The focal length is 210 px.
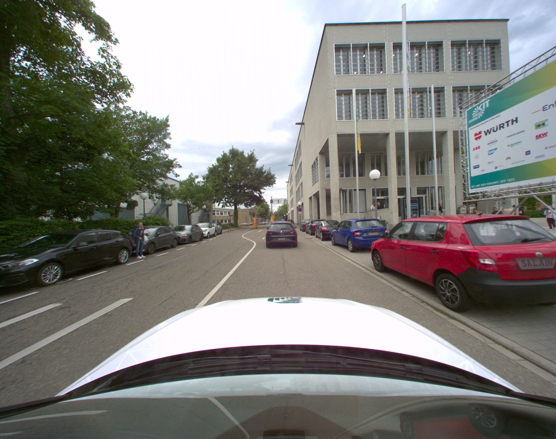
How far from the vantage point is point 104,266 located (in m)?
8.13

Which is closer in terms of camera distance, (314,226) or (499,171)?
(499,171)

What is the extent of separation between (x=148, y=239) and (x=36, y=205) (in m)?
5.91

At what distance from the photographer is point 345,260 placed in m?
7.59

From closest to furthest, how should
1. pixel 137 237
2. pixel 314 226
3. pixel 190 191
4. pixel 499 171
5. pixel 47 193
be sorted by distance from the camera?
1. pixel 499 171
2. pixel 137 237
3. pixel 47 193
4. pixel 314 226
5. pixel 190 191

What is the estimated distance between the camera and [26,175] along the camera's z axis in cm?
774

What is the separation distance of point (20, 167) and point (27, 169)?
0.57 feet

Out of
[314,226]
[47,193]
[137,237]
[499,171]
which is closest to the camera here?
[499,171]

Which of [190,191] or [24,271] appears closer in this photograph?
[24,271]

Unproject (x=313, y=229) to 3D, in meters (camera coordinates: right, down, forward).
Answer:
(2.87, 0.95, 18.68)

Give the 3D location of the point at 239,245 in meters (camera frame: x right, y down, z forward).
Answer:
(-2.63, 1.65, 12.78)

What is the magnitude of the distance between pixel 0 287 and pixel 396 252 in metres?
10.3

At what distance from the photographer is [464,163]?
7.63m

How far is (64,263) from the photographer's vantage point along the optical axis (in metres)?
6.16

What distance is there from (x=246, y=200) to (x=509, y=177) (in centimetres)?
4055

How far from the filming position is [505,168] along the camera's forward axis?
6336mm

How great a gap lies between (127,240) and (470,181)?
44.4 feet

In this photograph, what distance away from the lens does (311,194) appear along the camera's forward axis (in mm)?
30391

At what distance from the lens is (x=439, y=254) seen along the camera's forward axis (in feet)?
11.6

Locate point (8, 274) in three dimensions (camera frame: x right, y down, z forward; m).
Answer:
(-6.79, 1.39, 5.16)

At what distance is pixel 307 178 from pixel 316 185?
851cm

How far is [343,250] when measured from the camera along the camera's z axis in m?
9.78

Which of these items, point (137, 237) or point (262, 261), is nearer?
point (262, 261)
